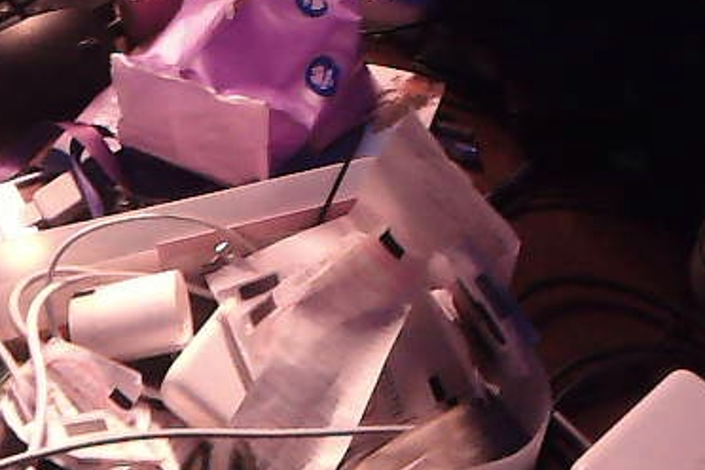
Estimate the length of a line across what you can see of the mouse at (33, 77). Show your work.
Physical size ≈ 6.4 cm
Edge pixels: (33, 16), (33, 120)
Size in pixels = 120 - 16 = 104 px
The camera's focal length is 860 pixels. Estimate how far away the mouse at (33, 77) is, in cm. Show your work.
Distance from the camera = focal length * physical size / size in pixels = 860 * 6.4 / 104 = 52.9 cm
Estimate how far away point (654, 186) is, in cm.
48.7
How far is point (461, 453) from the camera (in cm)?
31.7
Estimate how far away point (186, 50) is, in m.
0.45
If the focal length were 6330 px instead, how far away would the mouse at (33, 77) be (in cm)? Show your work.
Distance from the camera = focal length * physical size / size in pixels = 6330 * 6.4 / 104 = 389.5 cm
